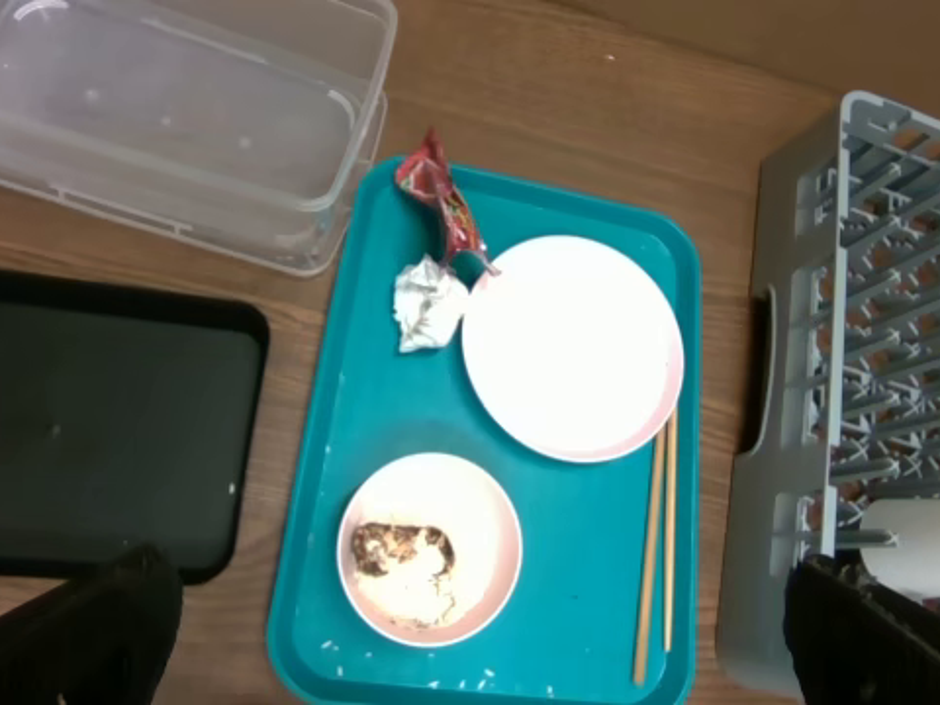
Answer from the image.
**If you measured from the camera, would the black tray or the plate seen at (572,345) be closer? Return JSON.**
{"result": "black tray"}

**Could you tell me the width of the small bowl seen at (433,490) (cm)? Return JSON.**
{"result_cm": 12.4}

